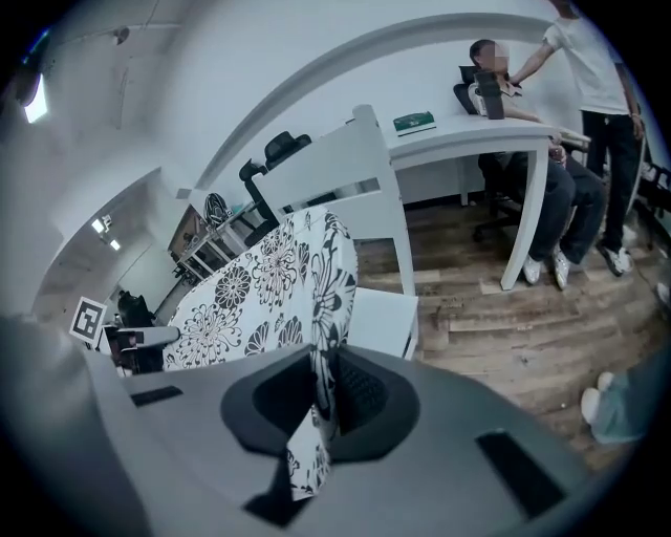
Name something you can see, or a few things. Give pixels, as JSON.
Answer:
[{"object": "green book", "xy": [415, 123]}, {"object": "white tabletop", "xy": [473, 134]}]

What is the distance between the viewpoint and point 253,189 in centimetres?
168.5

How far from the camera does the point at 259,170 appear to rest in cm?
153.5
